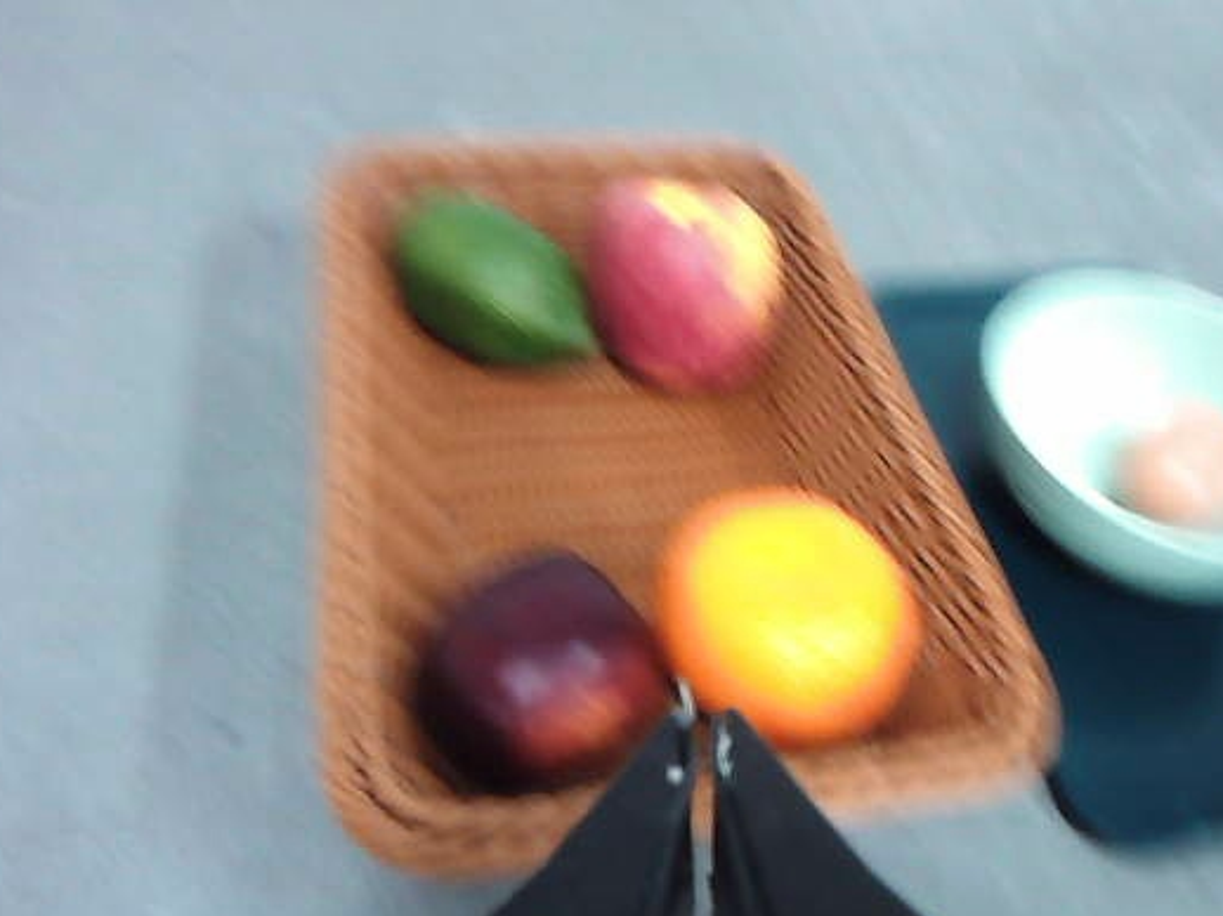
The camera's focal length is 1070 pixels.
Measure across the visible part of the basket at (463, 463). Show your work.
True size ≈ 19.6 cm
Edges: (324, 519), (945, 467)
Apparent size = √((945 - 324)² + (519 - 467)²) = 623 px
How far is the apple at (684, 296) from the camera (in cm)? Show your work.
True size ≈ 8.0 cm
Edges: (684, 182), (684, 390)
Apparent size = 390 - 182 = 208 px
Distance from the camera = focal length × true size / apparent size = 1070 × 8.0 / 208 = 41.2 cm
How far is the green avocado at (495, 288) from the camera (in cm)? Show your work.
True size ≈ 8.4 cm
Edges: (397, 234), (596, 343)
Apparent size = √((596 - 397)² + (343 - 234)²) = 227 px
Distance from the camera = focal length × true size / apparent size = 1070 × 8.4 / 227 = 39.6 cm
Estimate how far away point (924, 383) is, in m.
0.474
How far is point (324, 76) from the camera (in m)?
0.578
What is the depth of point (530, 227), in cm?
40.7
